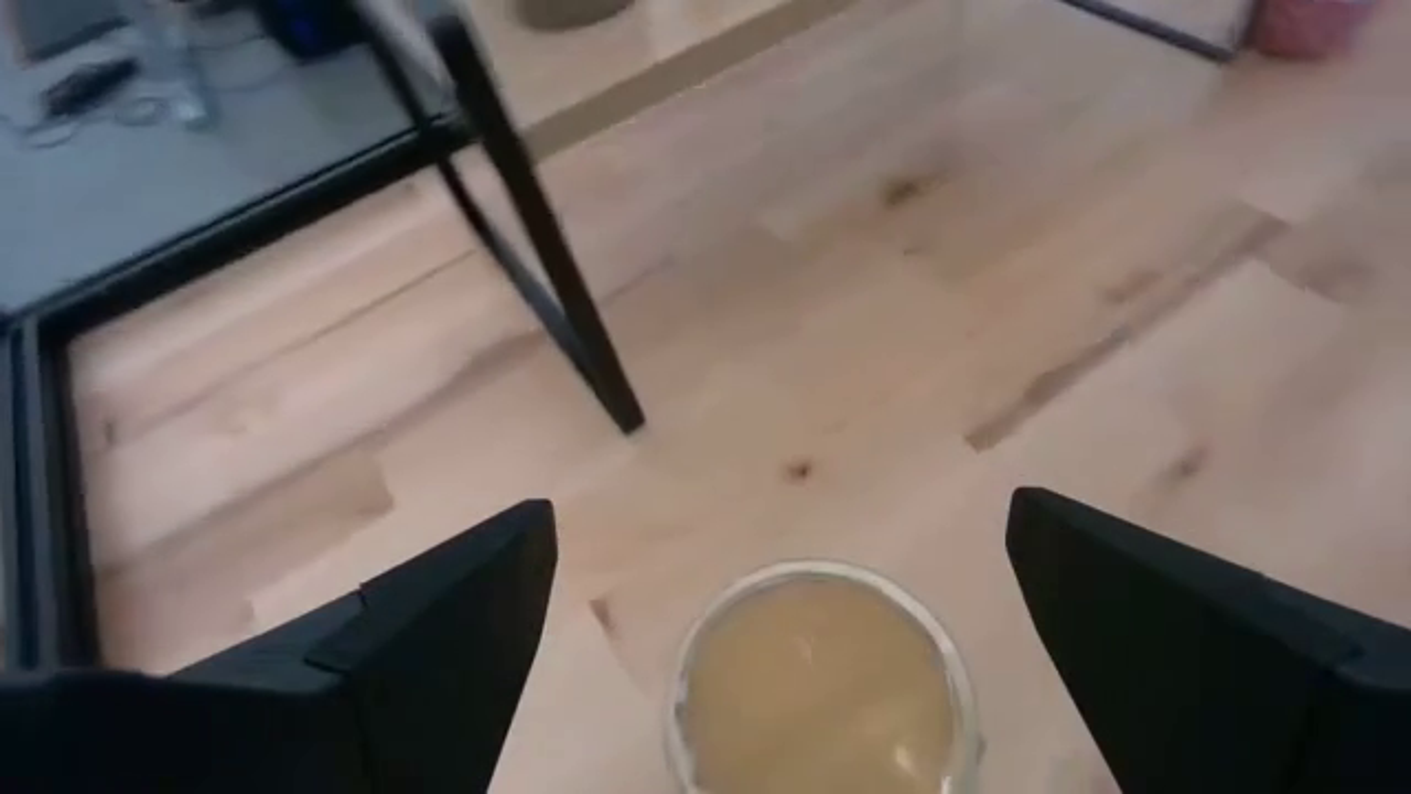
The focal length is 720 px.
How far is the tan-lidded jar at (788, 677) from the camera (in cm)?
13.9
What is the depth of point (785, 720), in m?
0.138
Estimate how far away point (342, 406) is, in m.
0.348
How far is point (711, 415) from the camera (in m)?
0.312
